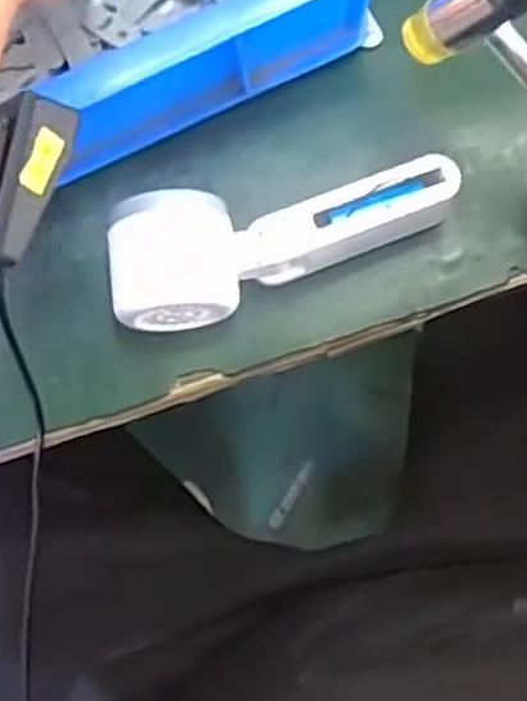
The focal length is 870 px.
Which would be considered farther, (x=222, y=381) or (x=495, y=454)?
(x=495, y=454)

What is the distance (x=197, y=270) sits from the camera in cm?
40.5

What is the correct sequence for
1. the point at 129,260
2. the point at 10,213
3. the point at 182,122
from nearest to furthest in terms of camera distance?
1. the point at 10,213
2. the point at 129,260
3. the point at 182,122

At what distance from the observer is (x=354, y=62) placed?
0.462m

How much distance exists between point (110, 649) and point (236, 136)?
11.25 inches

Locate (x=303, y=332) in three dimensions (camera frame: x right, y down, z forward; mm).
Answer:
(20, -9, 436)

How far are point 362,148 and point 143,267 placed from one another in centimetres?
13.5

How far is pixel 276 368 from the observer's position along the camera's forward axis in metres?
0.429

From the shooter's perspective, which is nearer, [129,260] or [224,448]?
[129,260]

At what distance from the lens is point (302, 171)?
0.448m

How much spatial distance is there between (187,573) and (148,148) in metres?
0.252

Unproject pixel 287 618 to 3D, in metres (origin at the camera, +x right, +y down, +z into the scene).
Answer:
(0.013, 0.142, 0.491)

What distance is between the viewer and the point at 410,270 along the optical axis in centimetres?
43.8

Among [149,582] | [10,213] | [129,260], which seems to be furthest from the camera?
[149,582]

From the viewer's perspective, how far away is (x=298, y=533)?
1122 mm

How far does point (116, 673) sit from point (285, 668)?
11.3cm

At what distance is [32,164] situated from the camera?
338mm

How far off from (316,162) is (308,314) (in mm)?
81

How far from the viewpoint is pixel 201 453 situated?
46.02 inches

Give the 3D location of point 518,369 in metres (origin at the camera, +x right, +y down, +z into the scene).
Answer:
(0.162, 0.011, 0.557)

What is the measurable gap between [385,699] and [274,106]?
0.290 m

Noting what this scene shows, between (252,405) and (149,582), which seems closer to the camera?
(149,582)

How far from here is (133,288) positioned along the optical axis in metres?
0.402
